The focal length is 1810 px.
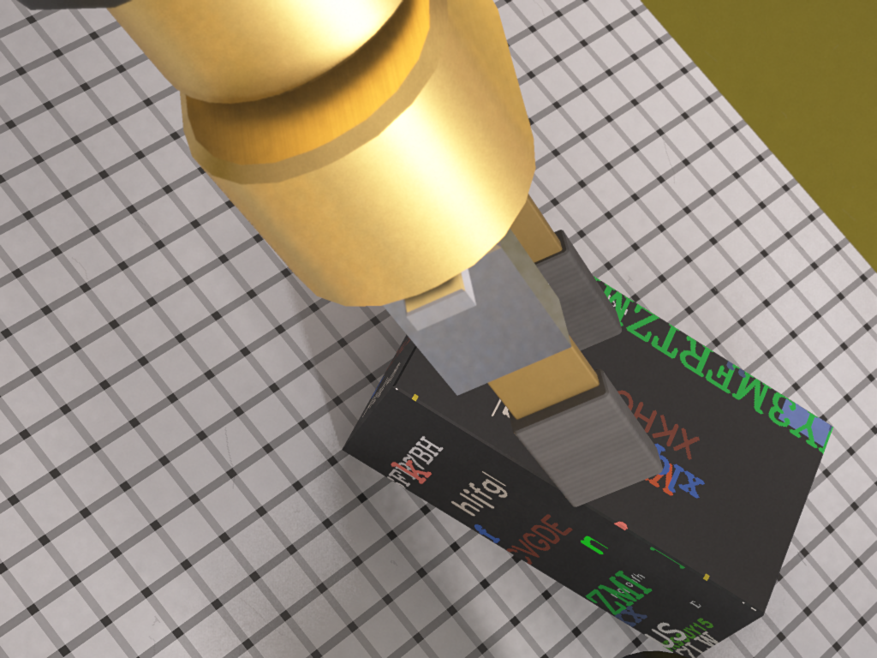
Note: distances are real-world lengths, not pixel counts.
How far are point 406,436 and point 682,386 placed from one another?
0.110m

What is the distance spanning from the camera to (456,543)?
70.7cm

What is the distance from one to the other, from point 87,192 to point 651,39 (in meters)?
0.293

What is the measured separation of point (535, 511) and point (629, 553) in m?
0.038

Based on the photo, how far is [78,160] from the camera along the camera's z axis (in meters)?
0.723

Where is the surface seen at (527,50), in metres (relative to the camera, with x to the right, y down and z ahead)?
(0.041, -0.128, 0.831)

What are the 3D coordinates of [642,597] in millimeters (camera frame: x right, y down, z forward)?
(79, 103, 696)

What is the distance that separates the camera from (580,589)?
712mm

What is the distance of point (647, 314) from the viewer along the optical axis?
710 millimetres

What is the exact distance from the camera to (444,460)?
68.0 centimetres

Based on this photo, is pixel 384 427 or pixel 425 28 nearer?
pixel 425 28

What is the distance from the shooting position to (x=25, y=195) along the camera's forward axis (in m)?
0.707

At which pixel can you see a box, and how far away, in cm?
(644, 536), 66.5 cm

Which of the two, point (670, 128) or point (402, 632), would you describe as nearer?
point (402, 632)

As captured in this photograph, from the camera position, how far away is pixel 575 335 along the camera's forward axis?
460mm

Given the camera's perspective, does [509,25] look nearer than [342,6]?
No

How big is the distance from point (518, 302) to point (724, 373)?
14.12 inches

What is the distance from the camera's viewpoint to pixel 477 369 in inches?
14.97
